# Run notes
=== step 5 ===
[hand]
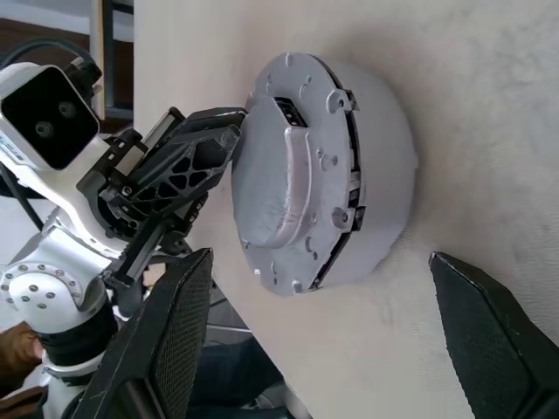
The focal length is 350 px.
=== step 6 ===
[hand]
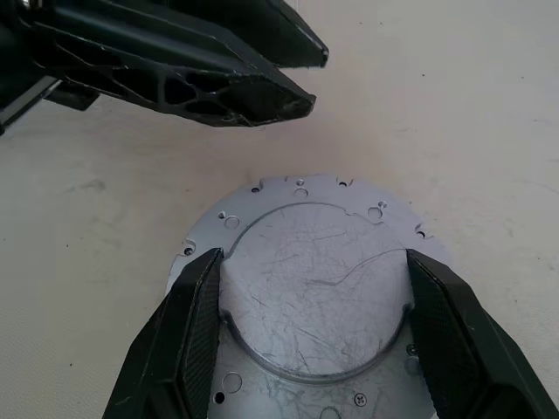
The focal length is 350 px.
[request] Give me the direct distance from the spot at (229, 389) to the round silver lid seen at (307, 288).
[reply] Approx. 1.3 in.
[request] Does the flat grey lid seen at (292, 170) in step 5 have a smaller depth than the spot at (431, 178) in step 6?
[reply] Yes.
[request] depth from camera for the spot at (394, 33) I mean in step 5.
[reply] Approx. 4.6 in.
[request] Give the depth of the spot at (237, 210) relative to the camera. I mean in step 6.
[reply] Approx. 4.6 in.
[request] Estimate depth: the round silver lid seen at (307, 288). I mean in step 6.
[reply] Approx. 3.8 in.
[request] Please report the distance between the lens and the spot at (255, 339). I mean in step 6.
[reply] Approx. 3.5 in.
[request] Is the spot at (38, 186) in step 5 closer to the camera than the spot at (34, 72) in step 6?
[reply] No.
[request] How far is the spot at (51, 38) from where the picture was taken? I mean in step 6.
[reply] Approx. 3.0 in.
